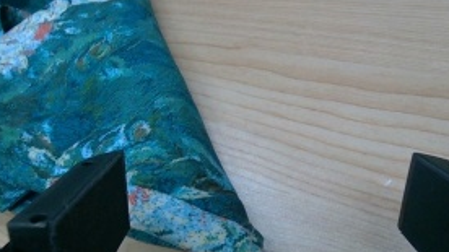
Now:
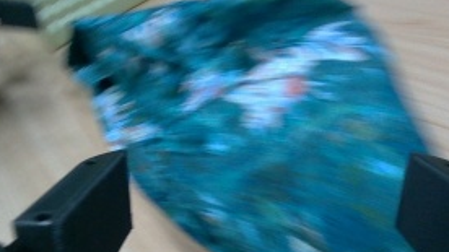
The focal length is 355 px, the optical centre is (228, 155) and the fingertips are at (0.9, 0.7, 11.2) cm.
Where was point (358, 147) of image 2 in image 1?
[98, 64]
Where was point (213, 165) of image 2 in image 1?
out of view
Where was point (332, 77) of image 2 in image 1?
[80, 16]
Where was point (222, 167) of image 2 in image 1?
out of view
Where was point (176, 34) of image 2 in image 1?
out of view
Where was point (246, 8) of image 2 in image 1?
out of view
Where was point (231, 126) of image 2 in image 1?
out of view
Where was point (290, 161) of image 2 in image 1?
[34, 91]
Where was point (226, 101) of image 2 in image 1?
out of view
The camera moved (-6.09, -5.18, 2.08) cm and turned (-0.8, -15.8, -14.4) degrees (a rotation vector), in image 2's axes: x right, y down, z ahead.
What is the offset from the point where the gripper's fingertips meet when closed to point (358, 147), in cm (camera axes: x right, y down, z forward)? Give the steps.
Same point in image 1: (98, 64)
Lens distortion: small
Without the rotation = (98, 64) rotated by (0.8, 15.8, 14.4) degrees = (225, 47)
Parallax in x = 225 - 358 = -133 px
Pixels from centre = 225 - 228 = -3 px
Depth = (focal length × move right - pixels from centre × move ahead) / parallax = (355 × (-6.09) - (-3) × 2.08) / (-133) = (-2161.95 - (-6.24)) / (-133) = -2155.71 / (-133) = 16.2 cm
Right of the camera = (x - centre x) × depth / focal length = (358 - 228) × 16.2 / 355 = 5.9 cm
Down from the camera = (y - centre y) × depth / focal length = (147 - 155) × 16.2 / 355 = -0.4 cm
From the fingertips = (right, down, depth) - fingertips = (5.9, -0.4, 16.2) - (0.9, 0.7, 11.2) = (5.0, -1.1, 5.0) cm
Between the fingers? no
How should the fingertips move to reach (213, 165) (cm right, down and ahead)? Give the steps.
Same point in image 1: out of view, so can't triangulate
Estimated depth ≈ 16.7 cm
Right of the camera = (x - centre x) × depth / focal length = (213 - 228) × 16.7 / 355 = -0.7 cm
Down from the camera = (y - centre y) × depth / focal length = (165 - 155) × 16.7 / 355 = 0.5 cm
From the fingertips = (right, down, depth) - fingertips = (-0.7, 0.5, 16.7) - (0.9, 0.7, 11.2) = (-1.6, -0.2, 5.5) cm
Between the fingers? no
